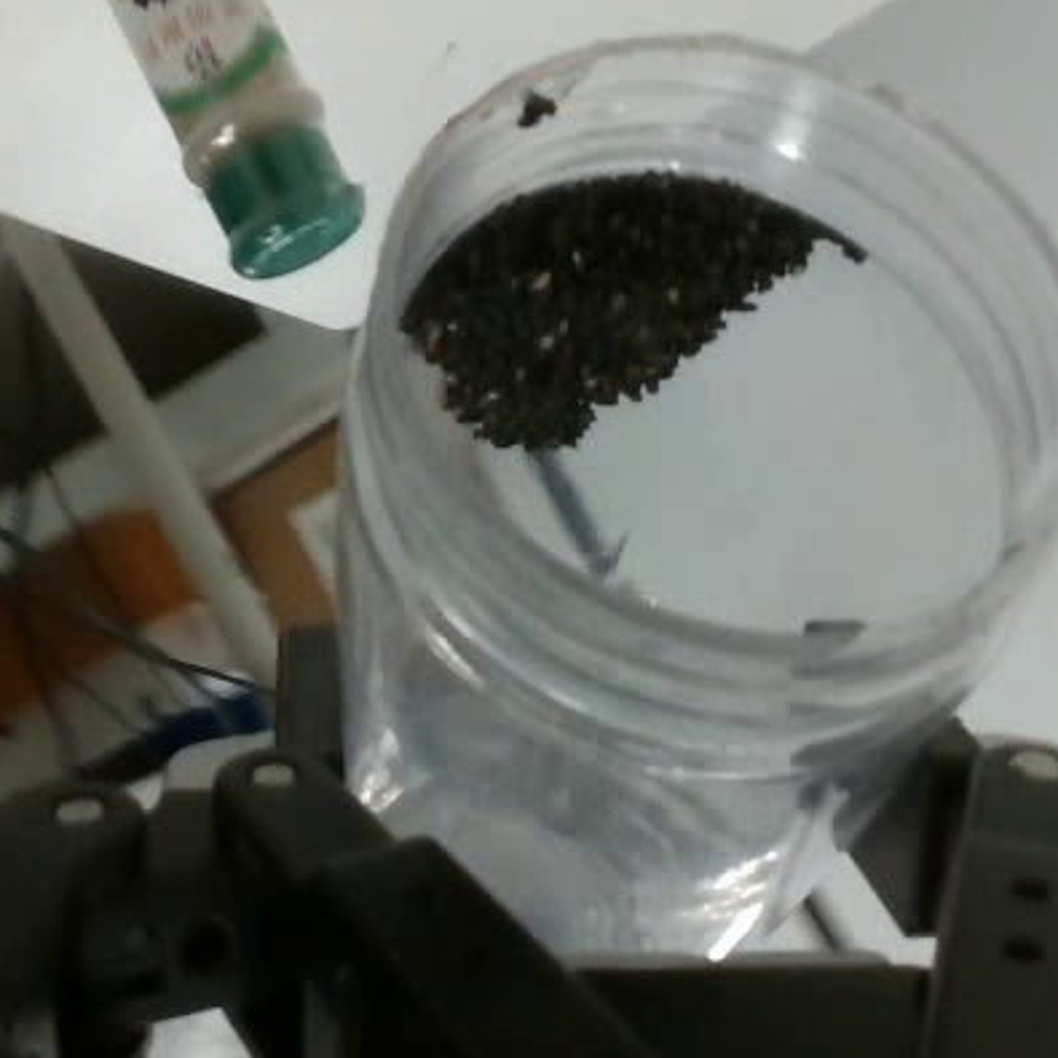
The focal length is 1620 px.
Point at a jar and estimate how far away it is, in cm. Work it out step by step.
Position in the image: (245, 113)
Edges: (150, 84), (276, 24)
Span in pixels = sqrt((276 - 150)**2 + (84 - 24)**2) = 140 px
Actual span ~ 3.4 cm
Depth = focal length * actual span / span in pixels = 1620 * 3.4 / 140 = 39.3 cm
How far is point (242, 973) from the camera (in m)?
0.14
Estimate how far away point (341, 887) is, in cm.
11.7
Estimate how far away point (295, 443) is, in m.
1.35
